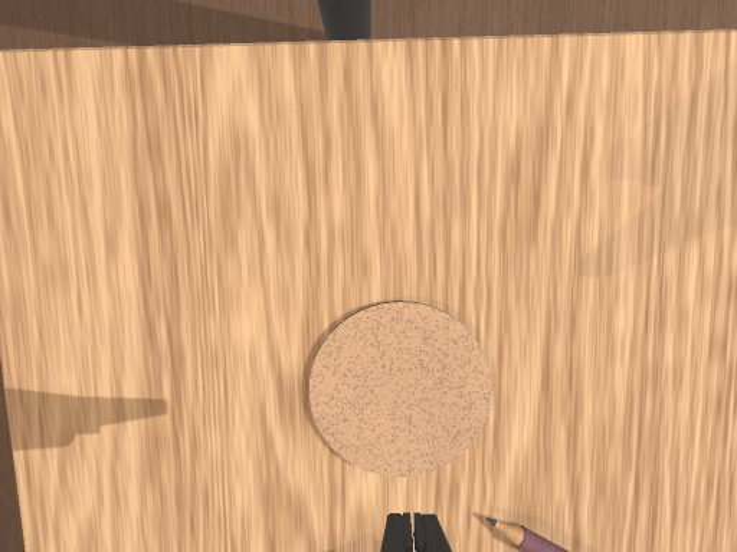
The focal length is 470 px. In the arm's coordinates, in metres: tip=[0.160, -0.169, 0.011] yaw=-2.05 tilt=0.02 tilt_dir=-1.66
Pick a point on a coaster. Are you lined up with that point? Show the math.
Coaster: pixel (400, 388)
Where the gripper would land: (394, 394)
Gap right in the picture ≈ 0.004 m
Gap up in the picture ≈ 0.003 m
Picture right, in the arm's axes = (cos(yaw), sin(yaw)) = (cos(-2.05), sin(-2.05)) = (-0.461, -0.887)
Picture up, in the arm's axes = (-sin(yaw), cos(yaw)) = (0.887, -0.461)
Move = gap right * picture right + gap up * picture up = 0.004 * (-0.461, -0.887) + 0.003 * (0.887, -0.461) = (0.001, -0.005) m
Goal = tip + move = (0.160, -0.169) + (0.001, -0.005) = (0.161, -0.174) m
Distance to move = sqrt(0.001^2 + (-0.005)^2) = 0.005 m
Lined up (within 0.02 m)? 0.005 < 0.02, so yes
